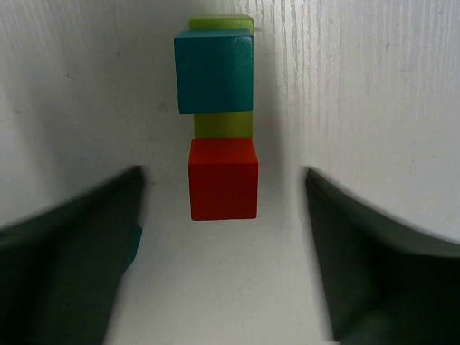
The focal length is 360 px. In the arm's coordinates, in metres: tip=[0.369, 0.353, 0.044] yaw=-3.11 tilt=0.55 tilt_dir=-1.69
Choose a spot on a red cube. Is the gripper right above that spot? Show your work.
Red cube: pixel (222, 181)
Where the gripper would land: (223, 175)
Gap right in the image ≈ -0.001 m
Gap up in the image ≈ 0.006 m
Image right, in the arm's axes = (cos(yaw), sin(yaw)) = (cos(-3.11), sin(-3.11)) = (-1.000, -0.032)
Image up, in the arm's axes = (-sin(yaw), cos(yaw)) = (0.032, -1.000)
Move = gap right × image right + gap up × image up = -0.001 × (-1.000, -0.032) + 0.006 × (0.032, -1.000) = (0.001, -0.006) m
Target = tip + move = (0.369, 0.353) + (0.001, -0.006) = (0.370, 0.347) m
Distance to move = √(0.001² + (-0.006)²) = 0.006 m
Lined up (within 0.02 m)? 0.006 < 0.02, so yes
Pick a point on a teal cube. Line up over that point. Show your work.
Teal cube: pixel (213, 70)
Where the gripper would land: (223, 175)
Gap right in the image ≈ -0.004 m
Gap up in the image ≈ 0.047 m
Image right, in the arm's axes = (cos(yaw), sin(yaw)) = (cos(-3.11), sin(-3.11)) = (-1.000, -0.032)
Image up, in the arm's axes = (-sin(yaw), cos(yaw)) = (0.032, -1.000)
Move = gap right × image right + gap up × image up = -0.004 × (-1.000, -0.032) + 0.047 × (0.032, -1.000) = (0.006, -0.047) m
Target = tip + move = (0.369, 0.353) + (0.006, -0.047) = (0.375, 0.306) m
Distance to move = √(0.006² + (-0.047)²) = 0.047 m
Lined up before the move (within 0.02 m)? 0.047 ≥ 0.02, so no
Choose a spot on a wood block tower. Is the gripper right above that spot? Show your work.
Wood block tower: pixel (221, 86)
Where the gripper would land: (223, 175)
Gap right in the image ≈ -0.001 m
Gap up in the image ≈ 0.041 m
Image right, in the arm's axes = (cos(yaw), sin(yaw)) = (cos(-3.11), sin(-3.11)) = (-1.000, -0.032)
Image up, in the arm's axes = (-sin(yaw), cos(yaw)) = (0.032, -1.000)
Move = gap right × image right + gap up × image up = -0.001 × (-1.000, -0.032) + 0.041 × (0.032, -1.000) = (0.002, -0.041) m
Target = tip + move = (0.369, 0.353) + (0.002, -0.041) = (0.371, 0.312) m
Distance to move = √(0.002² + (-0.041)²) = 0.041 m
Lined up (within 0.02 m)? 0.041 ≥ 0.02, so no
